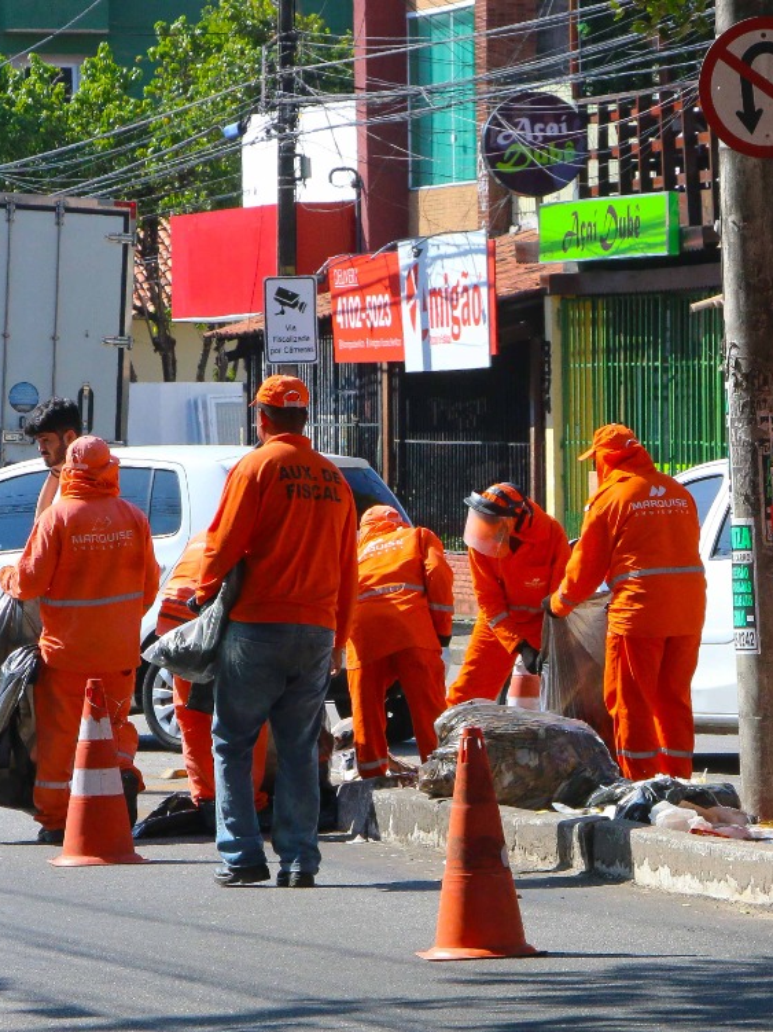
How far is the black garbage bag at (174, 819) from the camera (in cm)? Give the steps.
Opposite edges: (133, 827), (215, 822)
True size ≈ 33.7 cm
Size in pixels = √((215 − 133)² + (827 − 822)²) = 82 px
Focal length ≈ 4550 px
Depth = focal length × true size ÷ size in pixels = 4550 × 33.7 ÷ 82 = 1869.9 cm
